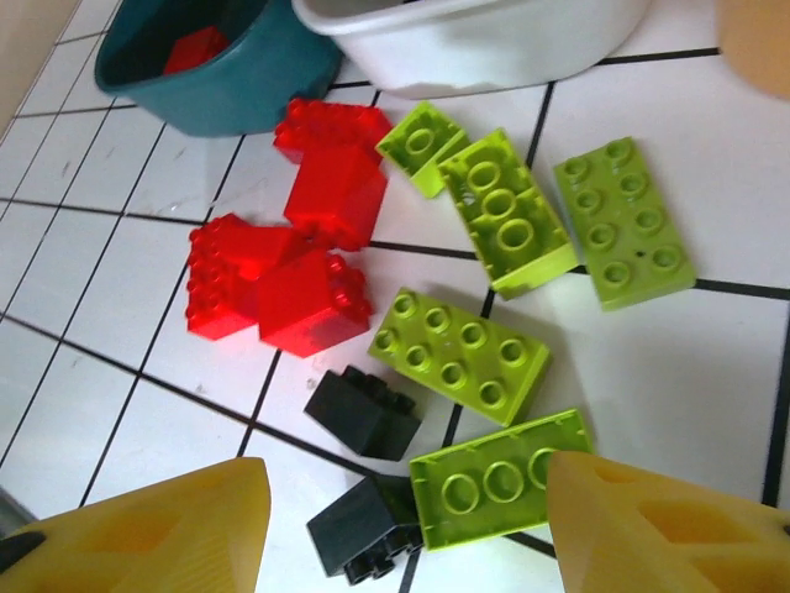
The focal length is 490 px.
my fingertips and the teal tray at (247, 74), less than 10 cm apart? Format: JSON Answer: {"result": false}
